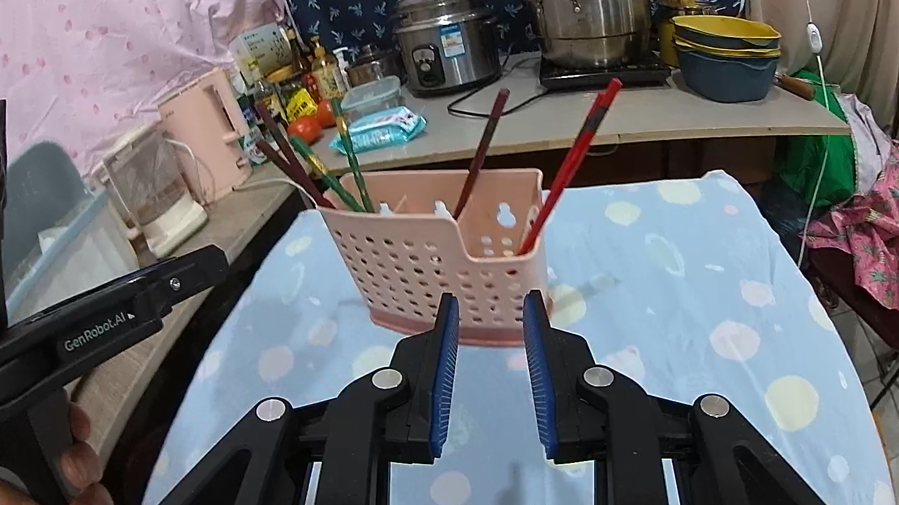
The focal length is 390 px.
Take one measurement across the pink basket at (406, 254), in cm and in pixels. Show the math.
True size ≈ 12.6 cm
Opposite edges: (432, 171), (435, 314)
Size in the image = √((435 − 432)² + (314 − 171)²) = 143 px
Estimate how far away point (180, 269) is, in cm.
12.6
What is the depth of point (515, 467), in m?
0.235
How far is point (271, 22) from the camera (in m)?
1.051
